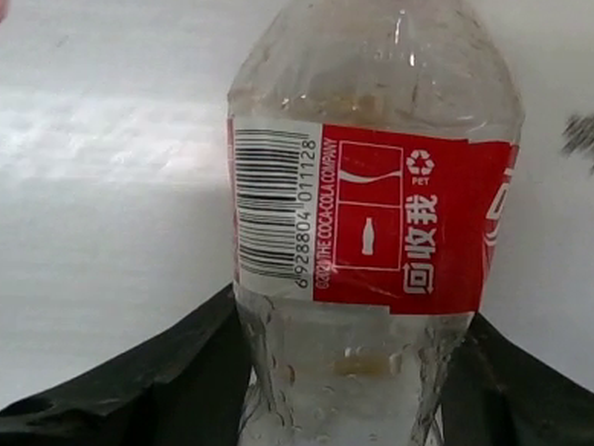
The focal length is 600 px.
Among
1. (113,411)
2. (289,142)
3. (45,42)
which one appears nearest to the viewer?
(113,411)

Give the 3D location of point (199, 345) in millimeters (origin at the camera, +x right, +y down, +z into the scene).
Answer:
(-16, 21, 105)

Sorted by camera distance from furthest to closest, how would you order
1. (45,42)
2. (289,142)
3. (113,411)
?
(45,42) > (289,142) > (113,411)

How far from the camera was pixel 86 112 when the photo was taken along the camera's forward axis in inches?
6.33

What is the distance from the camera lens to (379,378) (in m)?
0.107

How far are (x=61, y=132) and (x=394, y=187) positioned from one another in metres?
0.101

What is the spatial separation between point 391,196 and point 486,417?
0.124 feet

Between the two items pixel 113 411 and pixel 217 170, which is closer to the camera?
pixel 113 411

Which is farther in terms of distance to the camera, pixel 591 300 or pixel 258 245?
pixel 591 300

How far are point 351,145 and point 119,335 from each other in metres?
0.101

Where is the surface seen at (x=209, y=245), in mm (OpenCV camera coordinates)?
(-23, 6, 165)

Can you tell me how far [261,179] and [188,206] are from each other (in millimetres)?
67

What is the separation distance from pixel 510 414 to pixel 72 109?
13.3 cm

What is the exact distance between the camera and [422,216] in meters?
0.098

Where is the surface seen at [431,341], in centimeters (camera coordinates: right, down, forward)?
(2.4, 2.1, 10.6)

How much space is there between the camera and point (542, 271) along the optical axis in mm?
167

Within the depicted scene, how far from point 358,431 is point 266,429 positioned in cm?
1.8

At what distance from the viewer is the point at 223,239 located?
0.165m

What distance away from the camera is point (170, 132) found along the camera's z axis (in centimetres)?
16.1

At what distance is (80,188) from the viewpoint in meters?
0.163

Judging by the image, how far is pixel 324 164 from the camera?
0.098 meters

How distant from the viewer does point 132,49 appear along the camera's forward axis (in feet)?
0.521

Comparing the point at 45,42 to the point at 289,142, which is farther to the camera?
the point at 45,42
